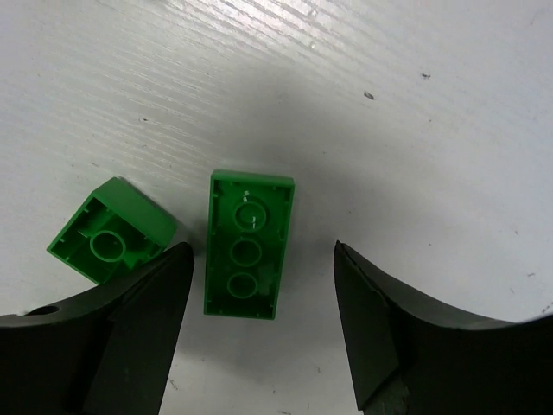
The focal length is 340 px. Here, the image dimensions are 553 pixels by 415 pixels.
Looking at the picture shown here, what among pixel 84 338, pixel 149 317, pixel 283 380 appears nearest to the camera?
pixel 84 338

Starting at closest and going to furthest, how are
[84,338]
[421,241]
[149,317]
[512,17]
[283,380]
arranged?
[84,338] → [149,317] → [512,17] → [421,241] → [283,380]

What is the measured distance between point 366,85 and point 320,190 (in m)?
0.045

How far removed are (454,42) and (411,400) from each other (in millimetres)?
120

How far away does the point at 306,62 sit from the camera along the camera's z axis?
0.123m

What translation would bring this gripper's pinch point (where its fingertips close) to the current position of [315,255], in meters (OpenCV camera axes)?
(0.024, 0.003, 0.005)

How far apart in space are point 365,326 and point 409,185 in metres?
0.071

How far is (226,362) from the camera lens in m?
0.178

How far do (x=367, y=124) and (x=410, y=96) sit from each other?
19 millimetres

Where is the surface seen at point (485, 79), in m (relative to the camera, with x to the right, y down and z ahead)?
(0.080, -0.051, 0.128)

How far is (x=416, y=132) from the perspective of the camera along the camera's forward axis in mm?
135

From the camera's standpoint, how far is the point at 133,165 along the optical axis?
135 mm

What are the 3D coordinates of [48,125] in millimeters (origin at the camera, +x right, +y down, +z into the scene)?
(-87, -33, 128)

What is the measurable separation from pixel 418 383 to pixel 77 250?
12.1 cm

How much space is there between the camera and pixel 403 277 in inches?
6.34

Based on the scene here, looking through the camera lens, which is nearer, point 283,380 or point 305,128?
point 305,128

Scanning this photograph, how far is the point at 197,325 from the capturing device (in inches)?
6.60

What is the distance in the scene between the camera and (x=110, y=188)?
12.4cm

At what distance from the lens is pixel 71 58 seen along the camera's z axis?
11.9 cm

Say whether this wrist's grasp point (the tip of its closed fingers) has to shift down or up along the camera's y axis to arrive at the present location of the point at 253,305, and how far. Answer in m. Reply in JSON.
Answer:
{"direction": "down", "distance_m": 0.025}

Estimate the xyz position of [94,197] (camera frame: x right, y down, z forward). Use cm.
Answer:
(-6.3, -0.5, 11.6)

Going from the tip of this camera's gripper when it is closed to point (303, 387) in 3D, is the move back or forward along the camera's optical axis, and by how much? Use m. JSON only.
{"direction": "forward", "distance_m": 0.038}

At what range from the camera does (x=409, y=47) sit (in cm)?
12.2

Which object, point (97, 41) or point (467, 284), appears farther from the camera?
point (467, 284)

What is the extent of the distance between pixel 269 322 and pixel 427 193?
3.77 inches

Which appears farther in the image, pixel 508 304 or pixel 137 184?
pixel 508 304

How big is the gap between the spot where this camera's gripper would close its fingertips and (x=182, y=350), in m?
0.073
